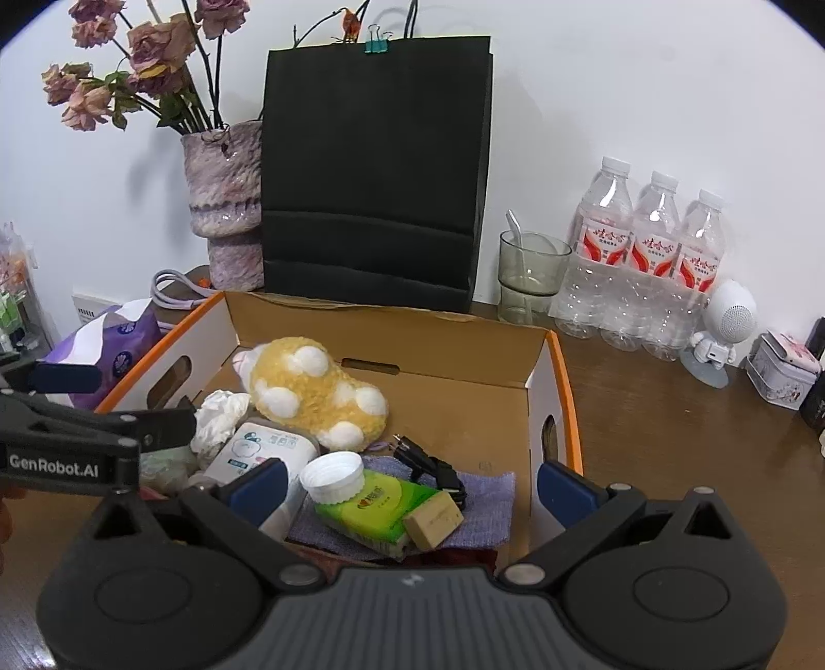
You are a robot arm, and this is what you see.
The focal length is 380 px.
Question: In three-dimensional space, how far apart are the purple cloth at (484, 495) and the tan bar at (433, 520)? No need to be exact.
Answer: 7 cm or so.

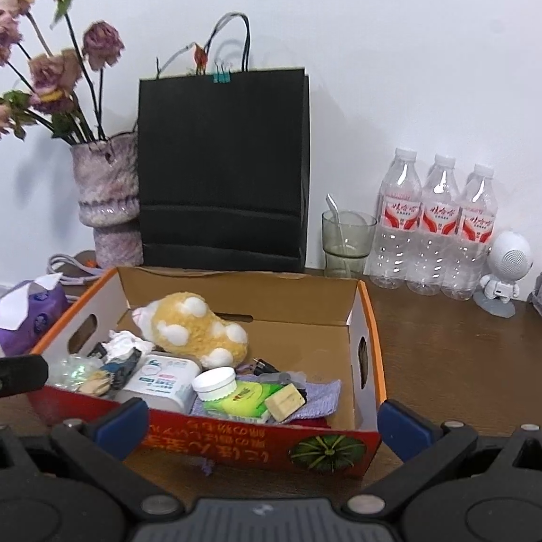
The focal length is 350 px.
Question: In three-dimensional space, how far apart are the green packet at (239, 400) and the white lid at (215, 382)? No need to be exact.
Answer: 3 cm or so.

